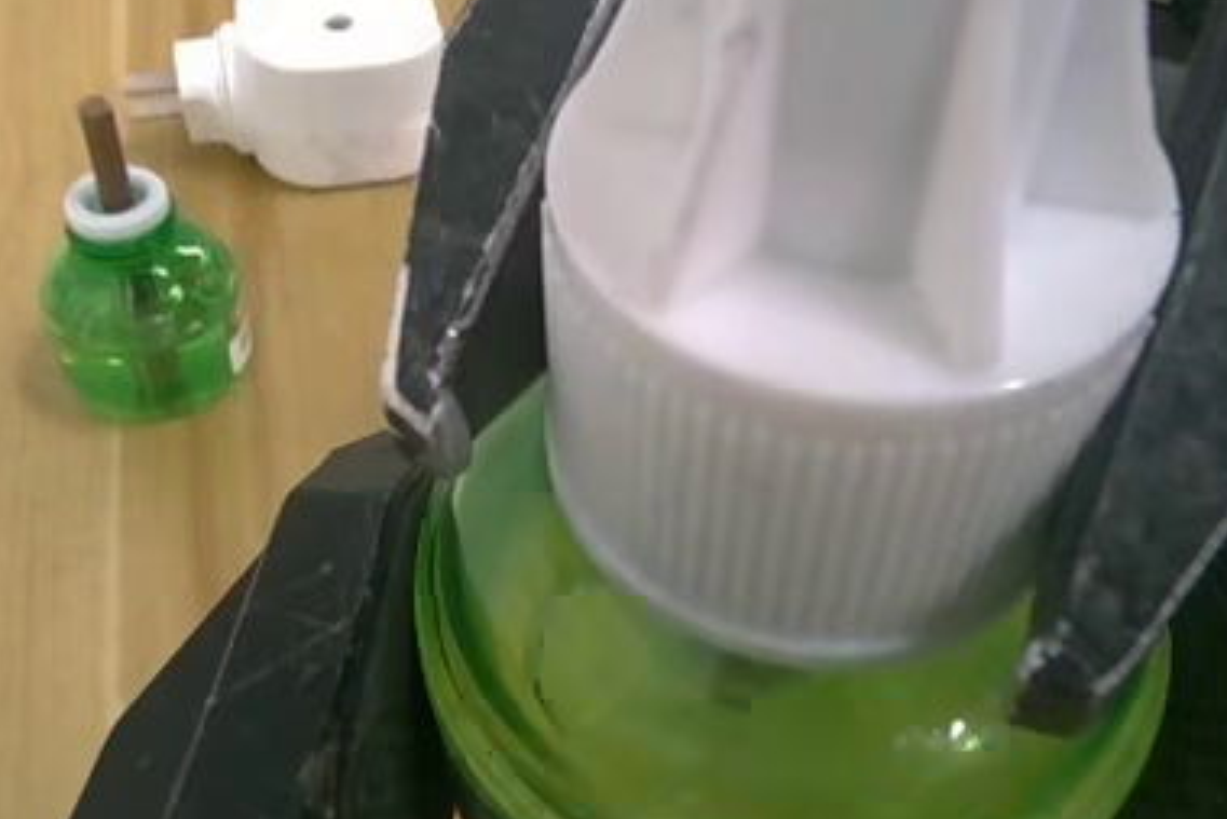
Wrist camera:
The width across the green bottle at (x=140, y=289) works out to 4.0cm.
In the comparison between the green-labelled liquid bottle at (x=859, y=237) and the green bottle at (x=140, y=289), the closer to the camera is the green-labelled liquid bottle.
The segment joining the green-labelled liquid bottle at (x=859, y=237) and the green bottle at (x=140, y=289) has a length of 23.9cm.
